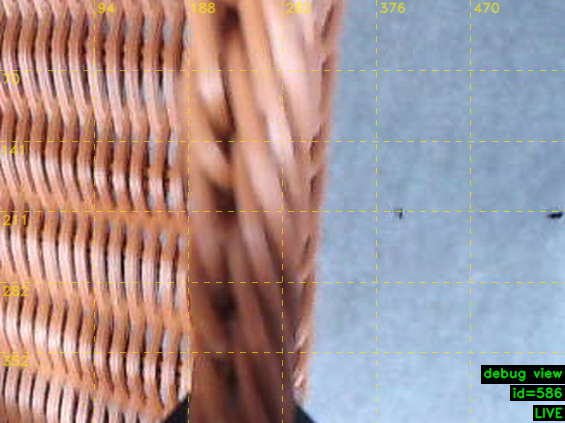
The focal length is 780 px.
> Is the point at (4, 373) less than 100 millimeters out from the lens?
nope
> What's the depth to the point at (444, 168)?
about 291 millimeters
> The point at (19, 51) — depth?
about 188 millimeters
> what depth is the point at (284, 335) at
about 97 millimeters
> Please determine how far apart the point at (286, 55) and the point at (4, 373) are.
about 144 millimeters
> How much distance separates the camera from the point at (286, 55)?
about 91 millimeters
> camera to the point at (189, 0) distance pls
about 95 millimeters
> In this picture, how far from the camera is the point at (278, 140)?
about 92 millimeters
